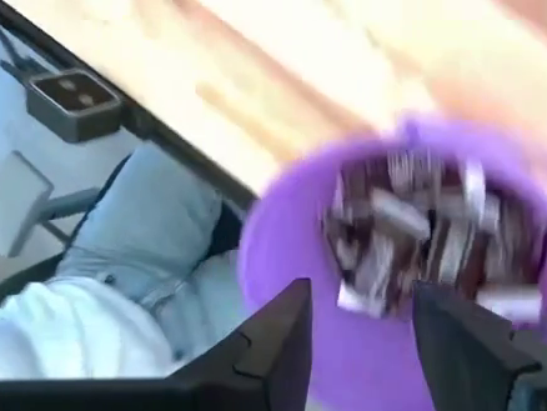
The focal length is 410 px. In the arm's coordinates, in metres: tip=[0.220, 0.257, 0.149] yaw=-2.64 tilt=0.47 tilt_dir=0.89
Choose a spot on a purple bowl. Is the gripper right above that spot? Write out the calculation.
Purple bowl: pixel (367, 381)
Going straight down, the gripper lands at: (466, 131)
Error right in the image: about -0.017 m
Error up in the image: about -0.105 m
Image right, in the arm's axes = (cos(yaw), sin(yaw)) = (cos(-2.64), sin(-2.64)) = (-0.877, -0.481)
Image up, in the arm's axes = (-sin(yaw), cos(yaw)) = (0.481, -0.877)
Move = error right * image right + error up * image up = -0.017 * (-0.877, -0.481) + (-0.105) * (0.481, -0.877) = (-0.036, 0.100) m
Target = tip + move = (0.220, 0.257) + (-0.036, 0.100) = (0.184, 0.357) m
Length of the move = sqrt((-0.036)^2 + 0.100^2) = 0.106 m
Lined up (within 0.02 m)? 0.106 >= 0.02, so no
